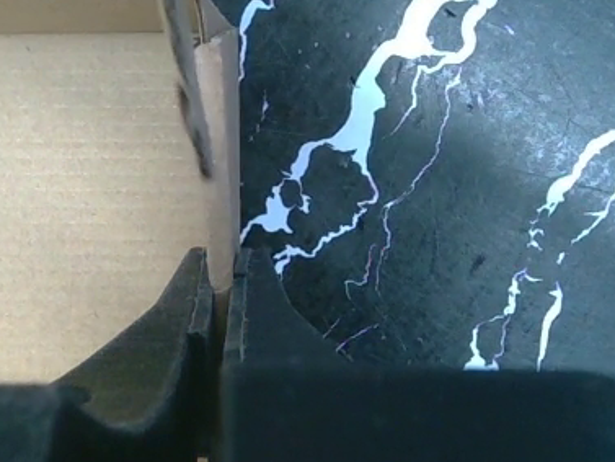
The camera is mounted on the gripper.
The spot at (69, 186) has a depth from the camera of 17.0 centimetres.
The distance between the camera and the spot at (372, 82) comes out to 18.1 centimetres.
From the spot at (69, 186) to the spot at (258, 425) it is 15.0 centimetres.
